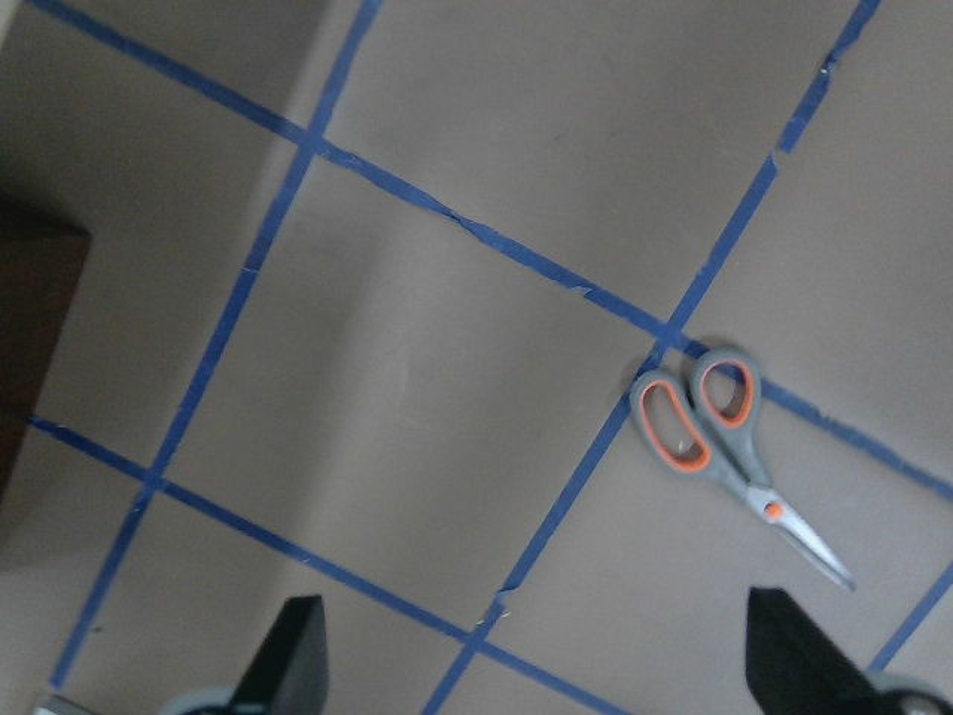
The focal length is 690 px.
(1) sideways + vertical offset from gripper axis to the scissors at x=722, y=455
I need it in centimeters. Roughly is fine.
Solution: 14 centimeters right, then 3 centimeters down
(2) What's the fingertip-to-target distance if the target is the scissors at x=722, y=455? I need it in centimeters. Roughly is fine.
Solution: roughly 30 centimeters
